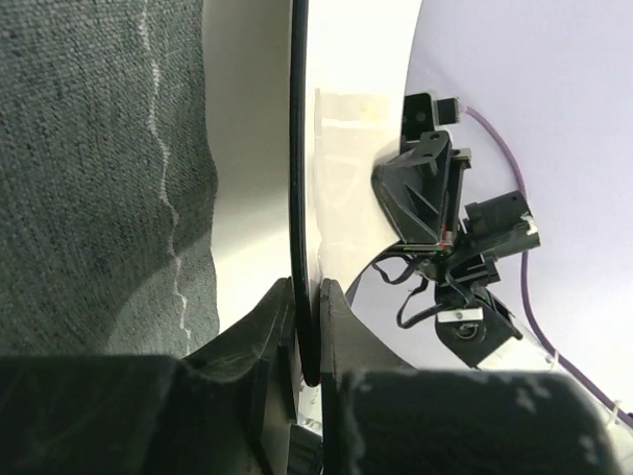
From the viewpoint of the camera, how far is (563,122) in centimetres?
42.2

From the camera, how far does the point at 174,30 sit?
4.16 inches

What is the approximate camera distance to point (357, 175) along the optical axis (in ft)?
0.752

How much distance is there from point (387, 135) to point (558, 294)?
0.421 meters

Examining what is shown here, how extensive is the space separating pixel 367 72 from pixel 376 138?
0.138 feet

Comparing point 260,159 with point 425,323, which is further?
point 425,323

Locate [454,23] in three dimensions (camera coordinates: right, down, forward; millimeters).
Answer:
(141, -219, 413)

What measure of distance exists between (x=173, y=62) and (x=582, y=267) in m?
0.553

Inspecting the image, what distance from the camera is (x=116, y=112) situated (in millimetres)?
98

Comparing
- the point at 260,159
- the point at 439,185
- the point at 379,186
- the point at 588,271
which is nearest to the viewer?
the point at 260,159

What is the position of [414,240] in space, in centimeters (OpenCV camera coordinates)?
(7.0, 0.2, 29.0)

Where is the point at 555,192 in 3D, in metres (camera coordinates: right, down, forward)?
(0.278, -0.052, 0.467)

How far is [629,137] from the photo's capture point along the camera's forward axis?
40.3 centimetres

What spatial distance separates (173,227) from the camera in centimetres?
13.4

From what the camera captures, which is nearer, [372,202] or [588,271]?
[372,202]

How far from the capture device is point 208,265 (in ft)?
0.538

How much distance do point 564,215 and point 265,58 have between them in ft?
1.500

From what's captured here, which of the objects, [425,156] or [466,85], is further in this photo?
[466,85]

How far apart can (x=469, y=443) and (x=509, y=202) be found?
371 millimetres

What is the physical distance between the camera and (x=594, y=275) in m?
0.505

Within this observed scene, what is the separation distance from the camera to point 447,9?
408mm

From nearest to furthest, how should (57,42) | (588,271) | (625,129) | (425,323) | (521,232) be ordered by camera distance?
(57,42) → (521,232) → (625,129) → (588,271) → (425,323)

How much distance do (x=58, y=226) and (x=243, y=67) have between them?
79 mm
